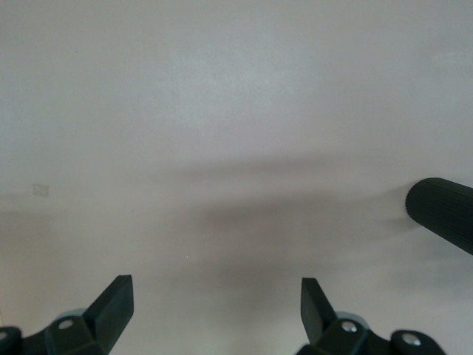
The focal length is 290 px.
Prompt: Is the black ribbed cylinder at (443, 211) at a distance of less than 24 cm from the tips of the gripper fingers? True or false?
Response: false

